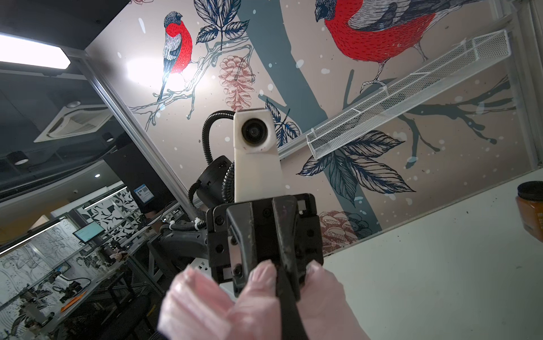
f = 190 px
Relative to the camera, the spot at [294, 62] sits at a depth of 551 millimeters.
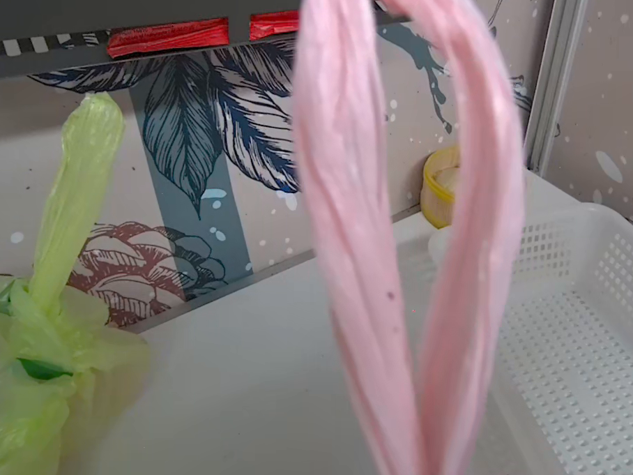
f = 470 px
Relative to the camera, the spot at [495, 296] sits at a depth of 63 millimeters.
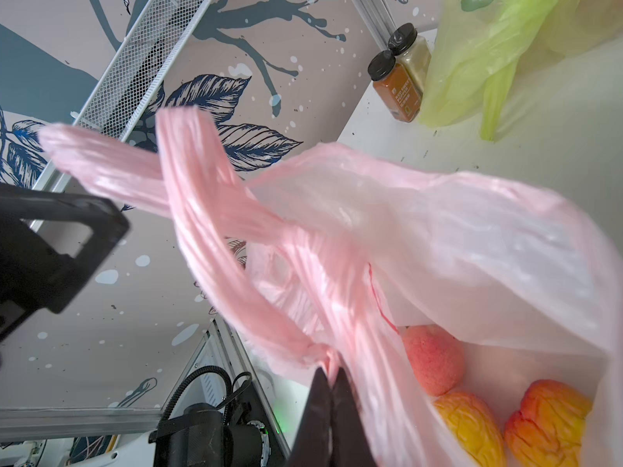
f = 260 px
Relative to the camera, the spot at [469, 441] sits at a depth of 198 millimeters.
